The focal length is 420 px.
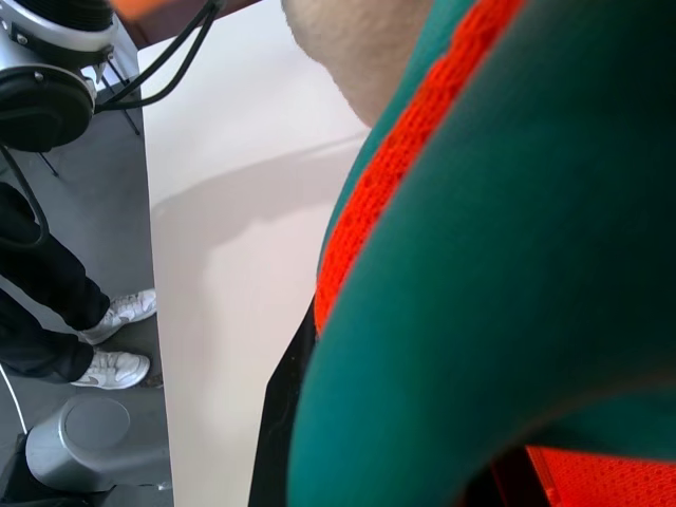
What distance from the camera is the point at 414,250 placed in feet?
0.19

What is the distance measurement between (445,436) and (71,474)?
0.39 metres

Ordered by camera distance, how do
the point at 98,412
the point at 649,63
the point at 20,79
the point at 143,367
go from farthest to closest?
1. the point at 143,367
2. the point at 98,412
3. the point at 20,79
4. the point at 649,63

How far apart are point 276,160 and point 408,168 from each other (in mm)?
315

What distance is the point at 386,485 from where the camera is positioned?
0.06m

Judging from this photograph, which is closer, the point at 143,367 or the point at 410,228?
the point at 410,228

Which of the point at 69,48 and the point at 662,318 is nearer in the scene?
the point at 662,318

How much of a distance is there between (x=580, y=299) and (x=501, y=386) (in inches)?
0.67

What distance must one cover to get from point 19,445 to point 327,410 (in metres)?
0.39

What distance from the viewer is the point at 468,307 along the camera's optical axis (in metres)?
0.06

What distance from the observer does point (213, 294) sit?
298 mm

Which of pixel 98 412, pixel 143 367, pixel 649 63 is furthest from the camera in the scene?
pixel 143 367

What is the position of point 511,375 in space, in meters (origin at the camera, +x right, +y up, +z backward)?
(0.026, -0.018, -0.060)

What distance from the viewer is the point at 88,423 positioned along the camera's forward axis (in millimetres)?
366

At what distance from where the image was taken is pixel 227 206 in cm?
34.5

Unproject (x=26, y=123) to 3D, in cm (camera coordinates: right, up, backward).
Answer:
(-18.2, 7.7, -24.5)

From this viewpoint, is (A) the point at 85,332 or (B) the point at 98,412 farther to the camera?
(A) the point at 85,332

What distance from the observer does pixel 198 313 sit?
292 millimetres

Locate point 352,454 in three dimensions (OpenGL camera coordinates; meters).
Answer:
(0.003, -0.030, -0.062)

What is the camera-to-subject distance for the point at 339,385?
0.06 m

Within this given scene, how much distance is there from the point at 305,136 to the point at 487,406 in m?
0.34

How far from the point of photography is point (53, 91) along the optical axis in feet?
0.79
